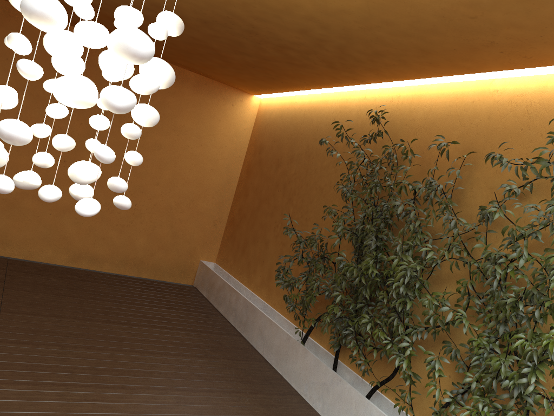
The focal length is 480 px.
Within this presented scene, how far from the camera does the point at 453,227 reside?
3.31 meters

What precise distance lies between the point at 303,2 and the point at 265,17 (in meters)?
0.56

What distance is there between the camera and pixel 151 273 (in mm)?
6931

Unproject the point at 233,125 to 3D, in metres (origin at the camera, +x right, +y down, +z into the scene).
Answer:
(-0.64, -1.23, 7.13)

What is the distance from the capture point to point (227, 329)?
5639 mm

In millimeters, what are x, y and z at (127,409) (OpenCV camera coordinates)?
(-1032, 1392, 3323)

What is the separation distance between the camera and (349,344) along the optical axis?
4094 mm

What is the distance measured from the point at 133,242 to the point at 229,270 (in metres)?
1.40

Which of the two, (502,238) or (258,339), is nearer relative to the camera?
(502,238)

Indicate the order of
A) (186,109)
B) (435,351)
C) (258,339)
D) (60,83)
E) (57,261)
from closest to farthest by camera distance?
(60,83), (435,351), (258,339), (57,261), (186,109)

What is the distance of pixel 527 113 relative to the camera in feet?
10.8

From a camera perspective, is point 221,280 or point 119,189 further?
point 221,280

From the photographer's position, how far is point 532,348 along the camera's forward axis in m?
2.92

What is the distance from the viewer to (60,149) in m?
1.70

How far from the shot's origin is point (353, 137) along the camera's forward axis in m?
4.99

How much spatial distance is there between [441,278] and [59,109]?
9.46ft

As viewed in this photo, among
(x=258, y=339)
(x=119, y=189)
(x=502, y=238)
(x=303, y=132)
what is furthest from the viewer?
(x=303, y=132)

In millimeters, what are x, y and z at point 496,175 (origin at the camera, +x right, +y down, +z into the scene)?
(1558, -232, 3407)

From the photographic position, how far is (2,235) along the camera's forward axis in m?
5.99

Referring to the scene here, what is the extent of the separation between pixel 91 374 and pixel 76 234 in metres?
3.14

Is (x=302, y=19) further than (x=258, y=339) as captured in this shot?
No

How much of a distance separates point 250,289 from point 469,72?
12.3 ft

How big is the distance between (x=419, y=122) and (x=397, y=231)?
3.21 feet
